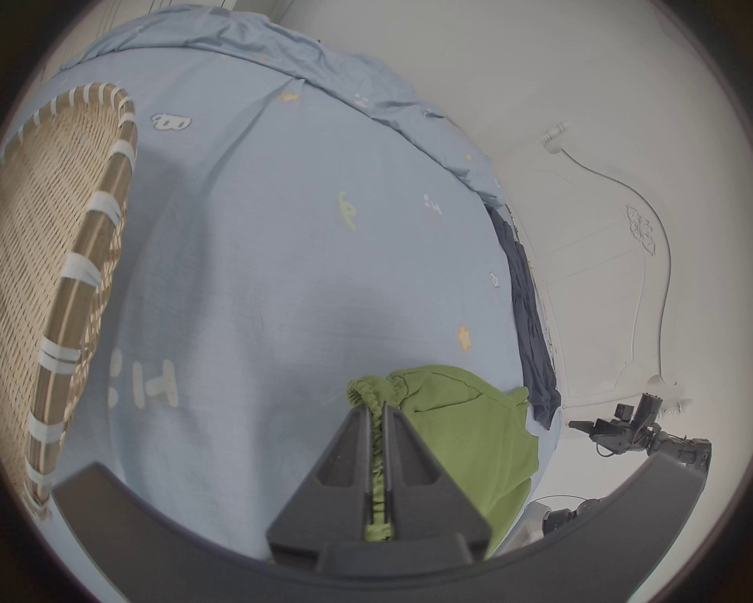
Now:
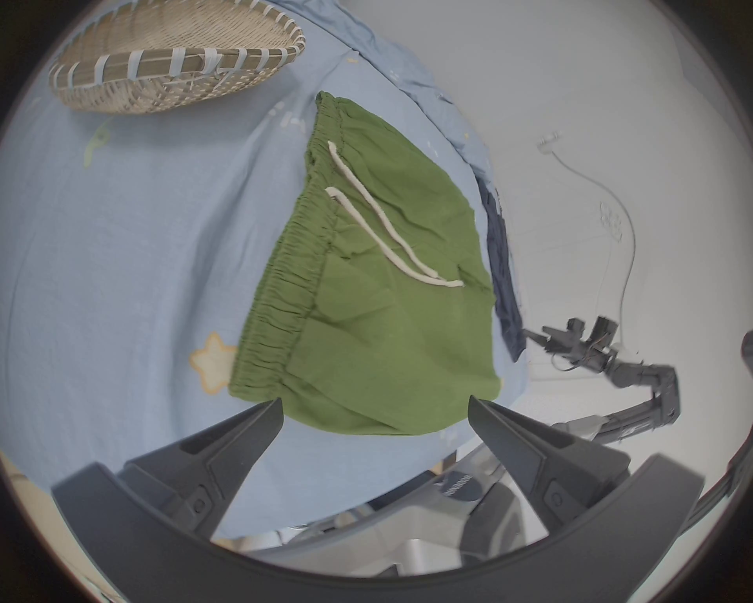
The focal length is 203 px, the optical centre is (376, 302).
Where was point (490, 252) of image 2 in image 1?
[517, 317]
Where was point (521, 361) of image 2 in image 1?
[555, 421]
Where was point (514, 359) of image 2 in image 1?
[548, 427]
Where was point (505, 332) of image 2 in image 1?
[538, 414]
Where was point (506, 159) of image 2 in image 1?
[511, 165]
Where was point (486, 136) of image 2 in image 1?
[482, 139]
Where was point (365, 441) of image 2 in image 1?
out of view
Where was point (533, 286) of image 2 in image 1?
[563, 320]
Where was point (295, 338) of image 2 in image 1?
out of view
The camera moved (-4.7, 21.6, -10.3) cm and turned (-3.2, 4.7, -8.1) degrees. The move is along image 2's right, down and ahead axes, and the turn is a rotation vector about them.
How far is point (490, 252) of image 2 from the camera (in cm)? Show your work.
Same point in image 1: (517, 317)
Lens distortion: too large to triangulate
Estimated depth ≈ 58.3 cm
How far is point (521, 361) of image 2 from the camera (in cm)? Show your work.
Same point in image 1: (555, 421)
Lens distortion: too large to triangulate
Estimated depth ≈ 67.6 cm
